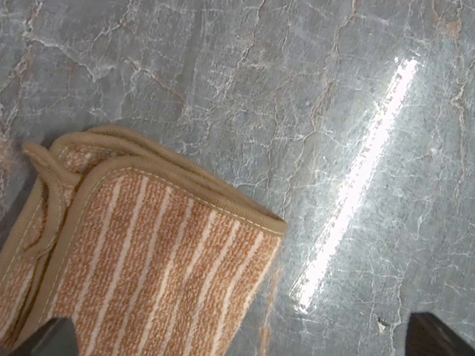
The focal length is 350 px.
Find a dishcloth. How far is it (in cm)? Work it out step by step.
Position in the image: (157, 283)
Edge pixels: (8, 236), (230, 345)
Size in the image = sqrt((230 - 8)^2 + (345 - 236)^2) = 247 px
True size: about 12.4 cm
Depth = focal length * true size / size in the image = 350 * 12.4 / 247 = 17.6 cm
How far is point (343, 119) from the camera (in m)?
0.220
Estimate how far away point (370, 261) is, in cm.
22.0
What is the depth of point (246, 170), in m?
0.210
